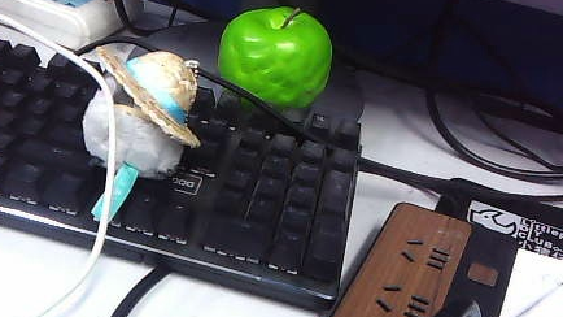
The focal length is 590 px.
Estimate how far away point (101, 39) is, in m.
0.517
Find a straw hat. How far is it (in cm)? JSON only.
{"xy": [156, 78], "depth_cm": 30.3}
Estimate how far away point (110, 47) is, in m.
0.519
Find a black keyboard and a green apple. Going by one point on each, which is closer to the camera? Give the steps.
Black keyboard: at (249, 217), depth ≈ 31.9 cm
Green apple: at (275, 50), depth ≈ 38.9 cm
Compare the depths: 31.9 < 38.9
Closer to the camera: black keyboard
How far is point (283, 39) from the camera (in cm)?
39.2
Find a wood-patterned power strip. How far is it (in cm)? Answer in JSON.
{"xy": [427, 260], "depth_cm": 31.5}
